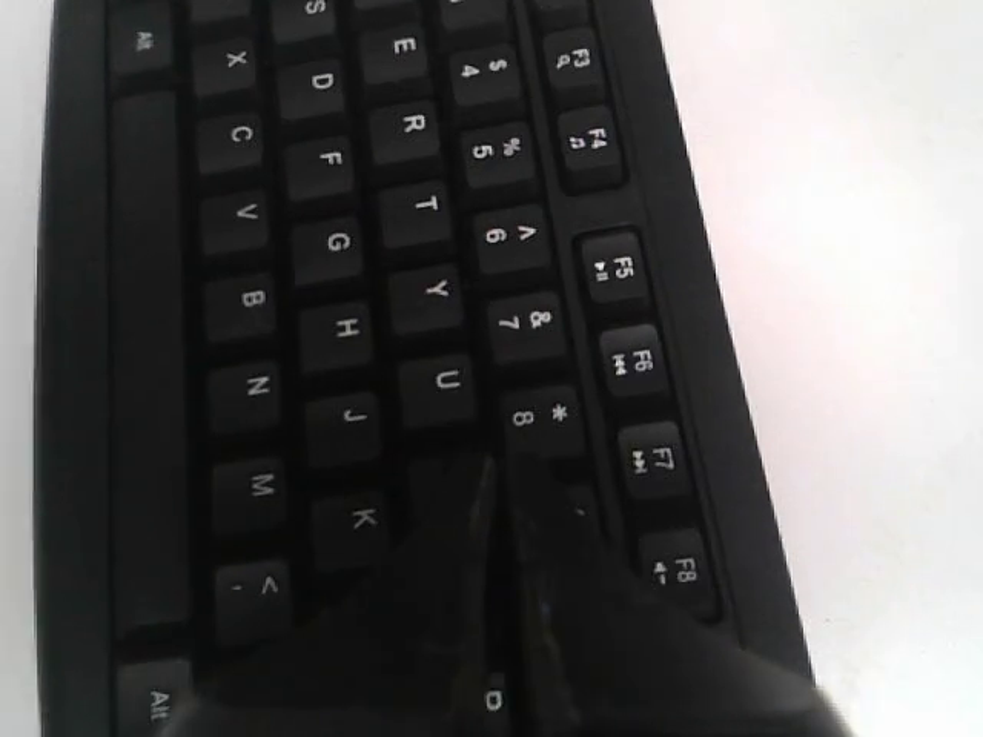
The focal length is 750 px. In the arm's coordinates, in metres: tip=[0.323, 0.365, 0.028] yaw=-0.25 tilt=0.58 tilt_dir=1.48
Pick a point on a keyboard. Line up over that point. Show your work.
Keyboard: at (363, 241)
Going straight down, the gripper lands at: (506, 544)
Error right in the picture: about -0.032 m
Error up in the picture: about 0.059 m
Picture right, in the arm's axes = (cos(yaw), sin(yaw)) = (cos(-0.25), sin(-0.25)) = (0.969, -0.247)
Picture up, in the arm's axes = (-sin(yaw), cos(yaw)) = (0.247, 0.969)
Move = error right * picture right + error up * picture up = -0.032 * (0.969, -0.247) + 0.059 * (0.247, 0.969) = (-0.016, 0.065) m
New position = tip + move = (0.323, 0.365) + (-0.016, 0.065) = (0.307, 0.430) m
Distance to move = sqrt((-0.016)^2 + 0.065^2) = 0.067 m
Lined up already (within 0.02 m)? 0.067 >= 0.02, so no
